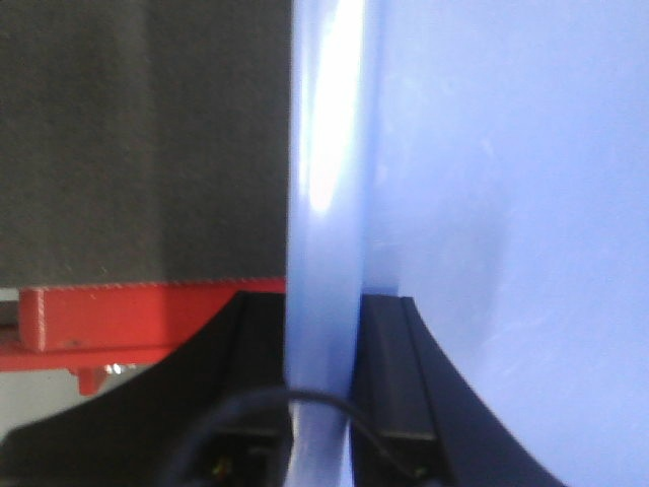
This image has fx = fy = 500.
* **distant one of the point at 483,219, the point at 615,443:** The point at 615,443.
* **the point at 116,184 distance from lens:** 22.0 cm.
* **the point at 262,364 observed depth:** 8.5 cm.
* **est. distance the point at 357,466 to the point at 319,188:** 4.9 cm.
* **the point at 386,197 camera distance:** 13.3 cm.
* **viewer distance to the point at 357,466:** 8.7 cm.
* **straight-line distance the point at 262,364 to the point at 483,219:** 7.8 cm.
* **the point at 319,188 depth:** 9.2 cm.
